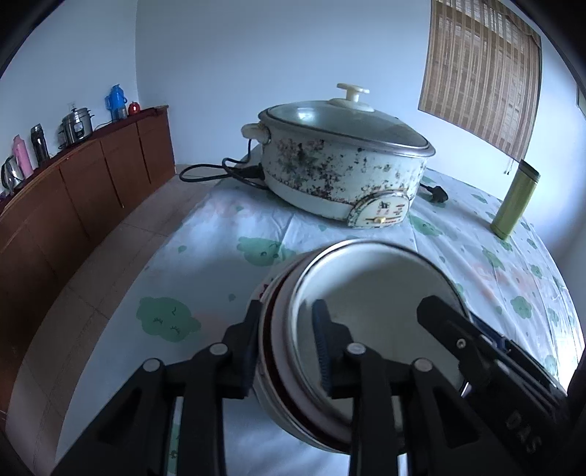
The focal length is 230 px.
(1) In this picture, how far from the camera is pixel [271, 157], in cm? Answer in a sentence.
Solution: In this image, the depth of pixel [271, 157] is roughly 28.8 centimeters.
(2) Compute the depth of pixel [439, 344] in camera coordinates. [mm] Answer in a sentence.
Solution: From the lens, pixel [439, 344] is about 115 millimeters away.
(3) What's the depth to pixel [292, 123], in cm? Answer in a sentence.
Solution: The estimated depth of pixel [292, 123] from the camera is 23.9 centimeters.
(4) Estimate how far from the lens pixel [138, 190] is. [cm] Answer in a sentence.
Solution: Pixel [138, 190] lies at roughly 164.4 centimeters from the camera.
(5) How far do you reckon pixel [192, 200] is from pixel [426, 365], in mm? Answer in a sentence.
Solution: A string stretched from pixel [192, 200] to pixel [426, 365] would measure 1955 millimeters.
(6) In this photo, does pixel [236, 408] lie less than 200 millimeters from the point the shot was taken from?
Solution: yes
